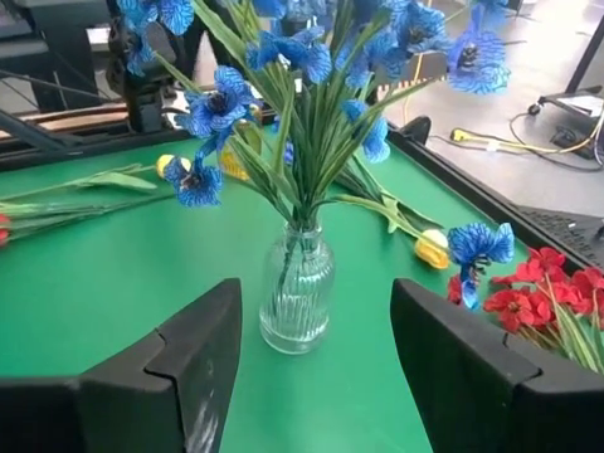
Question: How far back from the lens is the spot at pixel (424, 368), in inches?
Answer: I'd say 3.7 in.

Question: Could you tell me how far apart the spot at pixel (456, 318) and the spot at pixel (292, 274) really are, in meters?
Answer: About 0.242 m.

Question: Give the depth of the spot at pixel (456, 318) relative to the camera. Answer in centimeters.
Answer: About 8.3 cm.

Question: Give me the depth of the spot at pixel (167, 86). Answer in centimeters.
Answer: It's roughly 60.8 cm from the lens.

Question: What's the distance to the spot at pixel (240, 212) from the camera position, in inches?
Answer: I'd say 20.7 in.

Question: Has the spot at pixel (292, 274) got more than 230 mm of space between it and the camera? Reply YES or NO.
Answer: YES.

